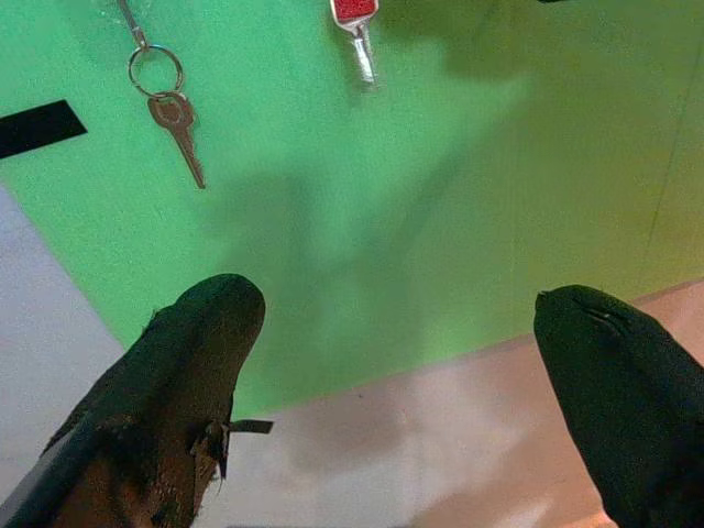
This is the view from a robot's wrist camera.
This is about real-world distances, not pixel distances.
How long would a straight line from the spot at [317, 30] to the spot at [463, 448] be?

around 40.3 centimetres

How long would a straight line from the spot at [389, 184] to the spot at [662, 223] be?

around 20.9 centimetres

How long would a straight line from the spot at [664, 245] to the spot at [618, 405] be?

around 32.6 centimetres

Of the spot at [463, 448] and the spot at [618, 405], which one is farther from the camera?

the spot at [463, 448]

Does the spot at [662, 223] lie beyond 10 centimetres of the camera? Answer yes or no.

yes

Check whether the distance from the camera to the spot at [664, 245] is below 18 centimetres. Answer yes or no.

no

From where the camera is, is the spot at [317, 30] the more distant one compared to the spot at [389, 184]? Answer yes or no.

no

